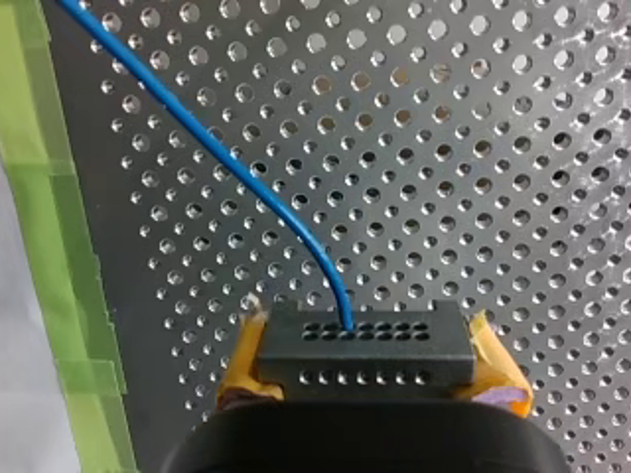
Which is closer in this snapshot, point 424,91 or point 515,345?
point 424,91

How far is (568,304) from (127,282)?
26.0cm

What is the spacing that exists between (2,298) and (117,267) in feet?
0.264

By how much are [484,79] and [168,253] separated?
7.82 inches

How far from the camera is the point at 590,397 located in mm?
359

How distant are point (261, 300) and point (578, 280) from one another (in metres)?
0.184

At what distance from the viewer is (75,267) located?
1.181 feet

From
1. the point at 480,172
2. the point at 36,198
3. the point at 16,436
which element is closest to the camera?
the point at 480,172

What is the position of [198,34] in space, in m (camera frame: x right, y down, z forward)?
(-0.058, -0.100, 0.303)

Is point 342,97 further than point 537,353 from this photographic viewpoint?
No

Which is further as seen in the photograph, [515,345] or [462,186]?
[515,345]

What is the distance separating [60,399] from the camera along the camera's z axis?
1.315 feet

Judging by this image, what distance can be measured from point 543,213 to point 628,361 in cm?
11.4

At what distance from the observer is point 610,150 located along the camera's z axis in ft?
0.990

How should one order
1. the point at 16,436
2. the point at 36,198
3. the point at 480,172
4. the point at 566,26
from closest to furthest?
1. the point at 566,26
2. the point at 480,172
3. the point at 36,198
4. the point at 16,436

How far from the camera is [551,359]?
350 millimetres

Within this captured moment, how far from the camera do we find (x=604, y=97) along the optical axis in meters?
0.296

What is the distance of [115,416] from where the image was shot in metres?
0.400

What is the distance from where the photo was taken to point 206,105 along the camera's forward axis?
316mm

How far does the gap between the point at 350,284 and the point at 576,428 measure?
0.175 m

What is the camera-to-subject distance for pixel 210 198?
33.5 centimetres

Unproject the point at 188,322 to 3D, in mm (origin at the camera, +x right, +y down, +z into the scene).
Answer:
(-77, 52, 366)

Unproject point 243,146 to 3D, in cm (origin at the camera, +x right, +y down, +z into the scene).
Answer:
(-3.8, -4.8, 32.2)
